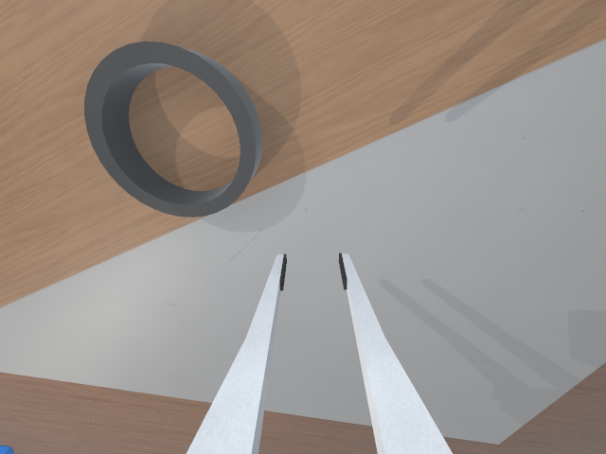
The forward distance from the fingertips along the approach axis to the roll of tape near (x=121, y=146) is 1.8 inches.
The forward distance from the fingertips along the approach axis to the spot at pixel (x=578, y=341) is 2.5 inches.
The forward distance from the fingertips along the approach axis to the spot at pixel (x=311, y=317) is 2.5 inches.
